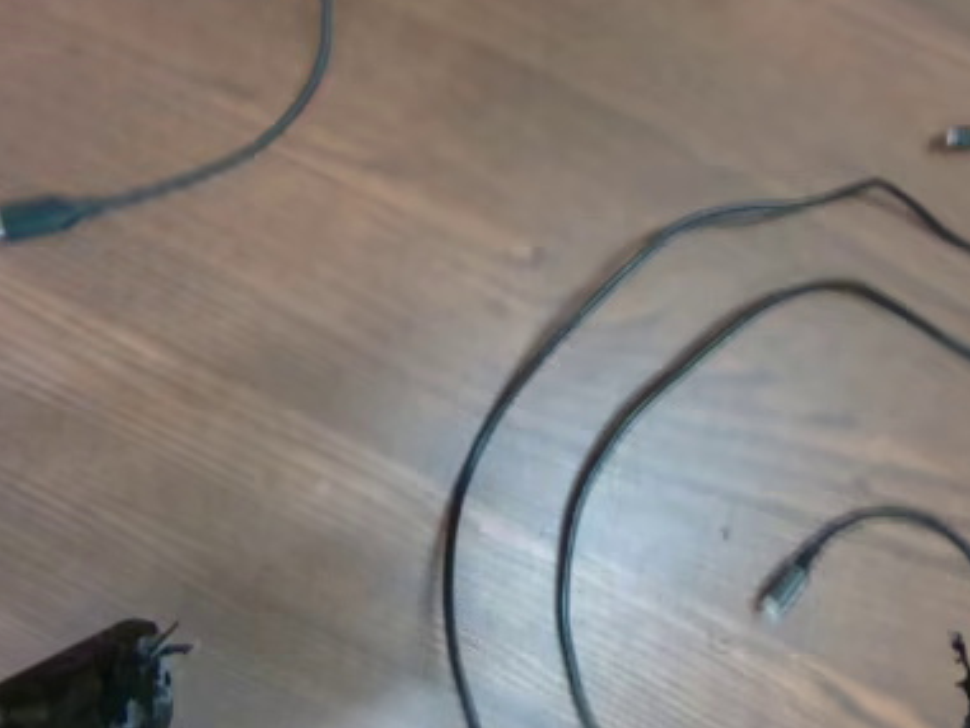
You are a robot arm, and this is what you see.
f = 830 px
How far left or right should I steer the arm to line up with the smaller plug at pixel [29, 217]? 23.1 centimeters left
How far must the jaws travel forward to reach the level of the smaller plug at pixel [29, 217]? 26.6 centimeters
